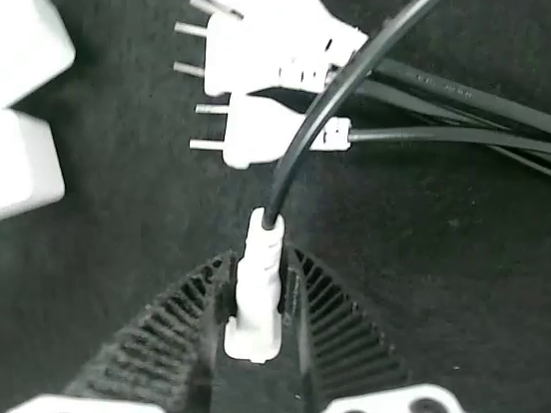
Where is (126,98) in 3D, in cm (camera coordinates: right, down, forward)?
(-5.3, -3.8, 16.1)

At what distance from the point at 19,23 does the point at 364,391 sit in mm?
144

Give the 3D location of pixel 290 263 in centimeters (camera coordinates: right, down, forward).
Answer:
(0.4, 1.6, 12.7)

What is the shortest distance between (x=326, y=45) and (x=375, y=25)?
3.1 cm

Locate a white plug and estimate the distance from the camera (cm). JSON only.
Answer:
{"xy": [255, 304], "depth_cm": 12.4}

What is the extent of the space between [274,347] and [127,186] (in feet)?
0.264

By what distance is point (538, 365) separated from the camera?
0.158 meters

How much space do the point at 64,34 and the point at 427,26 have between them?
0.387 ft

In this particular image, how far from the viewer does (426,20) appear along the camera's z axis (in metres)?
0.143

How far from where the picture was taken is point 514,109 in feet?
0.414

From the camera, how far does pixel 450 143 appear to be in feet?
0.486

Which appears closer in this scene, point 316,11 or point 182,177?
point 316,11

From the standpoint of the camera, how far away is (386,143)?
0.151 metres

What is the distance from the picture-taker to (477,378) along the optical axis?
0.162 m

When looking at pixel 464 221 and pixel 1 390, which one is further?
pixel 1 390

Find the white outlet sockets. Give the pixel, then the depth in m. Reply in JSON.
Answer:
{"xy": [5, 166], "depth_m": 0.148}

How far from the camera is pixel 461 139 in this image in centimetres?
13.1

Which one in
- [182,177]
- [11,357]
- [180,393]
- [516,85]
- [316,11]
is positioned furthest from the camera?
[11,357]

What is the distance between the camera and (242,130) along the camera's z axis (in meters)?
0.142
